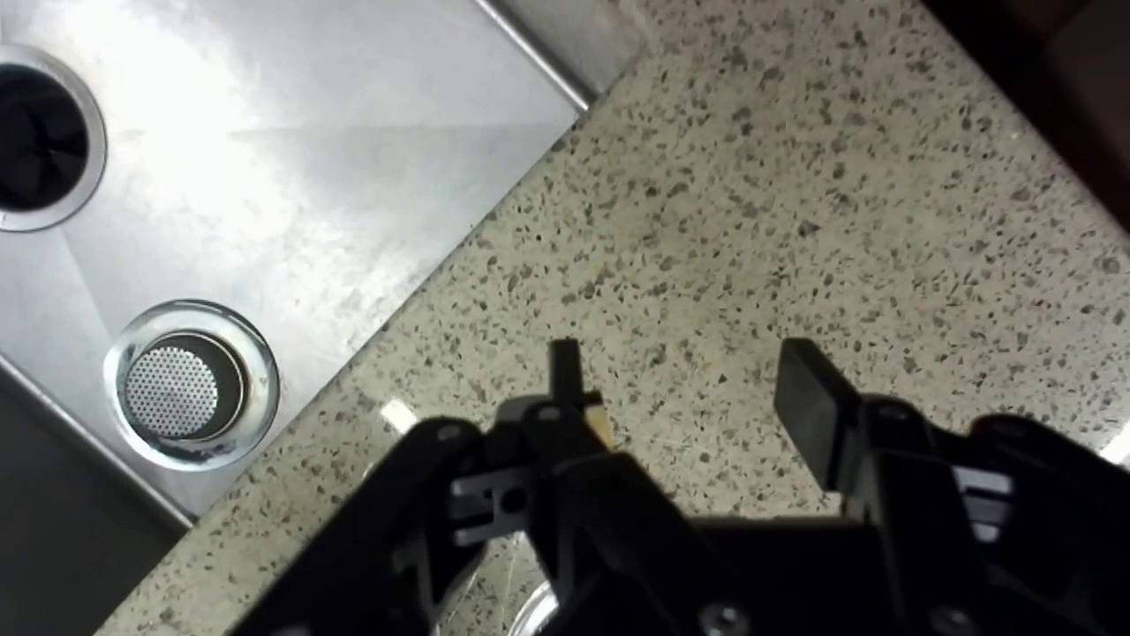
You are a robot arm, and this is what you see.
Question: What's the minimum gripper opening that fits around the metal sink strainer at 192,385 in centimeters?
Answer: The metal sink strainer at 192,385 is roughly 10.2 cm across.

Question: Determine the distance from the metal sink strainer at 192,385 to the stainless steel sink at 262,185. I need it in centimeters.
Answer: The 3D distance between the metal sink strainer at 192,385 and the stainless steel sink at 262,185 comes to 13.2 cm.

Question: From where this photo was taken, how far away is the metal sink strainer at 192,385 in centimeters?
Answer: In camera coordinates, the metal sink strainer at 192,385 has a depth of 39.7 cm.

